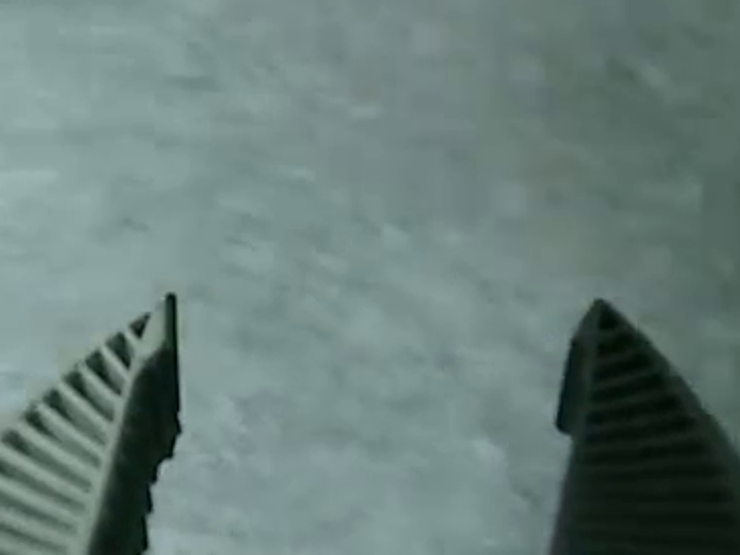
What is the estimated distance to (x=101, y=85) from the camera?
0.882ft

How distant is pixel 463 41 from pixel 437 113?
22mm

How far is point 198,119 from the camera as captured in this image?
268 millimetres

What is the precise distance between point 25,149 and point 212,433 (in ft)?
0.342

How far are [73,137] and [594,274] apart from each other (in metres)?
0.160

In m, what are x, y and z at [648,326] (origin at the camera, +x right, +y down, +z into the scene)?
(0.077, 0.013, 0.265)

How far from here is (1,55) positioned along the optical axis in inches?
10.63

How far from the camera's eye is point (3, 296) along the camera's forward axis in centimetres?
27.2

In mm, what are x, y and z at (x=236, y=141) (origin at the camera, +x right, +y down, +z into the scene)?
(-40, -41, 267)

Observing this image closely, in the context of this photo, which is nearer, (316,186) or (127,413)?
(127,413)

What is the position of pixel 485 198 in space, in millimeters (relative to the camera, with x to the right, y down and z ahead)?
(33, -23, 266)

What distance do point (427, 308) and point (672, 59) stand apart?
0.099 m

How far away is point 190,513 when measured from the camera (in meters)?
0.270

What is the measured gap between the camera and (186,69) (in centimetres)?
26.8

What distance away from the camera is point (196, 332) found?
269mm

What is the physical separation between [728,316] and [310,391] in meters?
0.119

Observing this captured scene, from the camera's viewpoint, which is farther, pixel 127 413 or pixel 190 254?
pixel 190 254

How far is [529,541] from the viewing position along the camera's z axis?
26.7cm

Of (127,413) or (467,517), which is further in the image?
(467,517)

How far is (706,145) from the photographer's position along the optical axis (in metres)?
0.264
